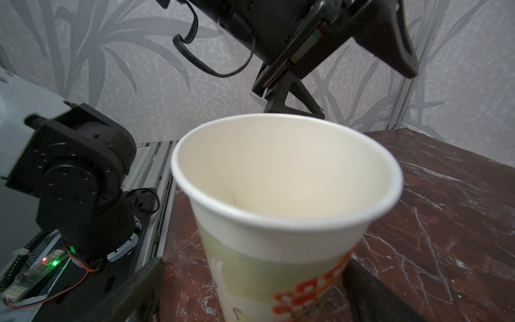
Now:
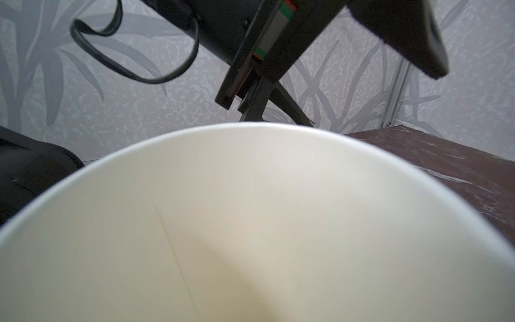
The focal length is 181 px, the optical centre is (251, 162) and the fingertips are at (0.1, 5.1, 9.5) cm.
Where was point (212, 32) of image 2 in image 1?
[260, 42]
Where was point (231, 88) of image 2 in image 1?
[266, 81]
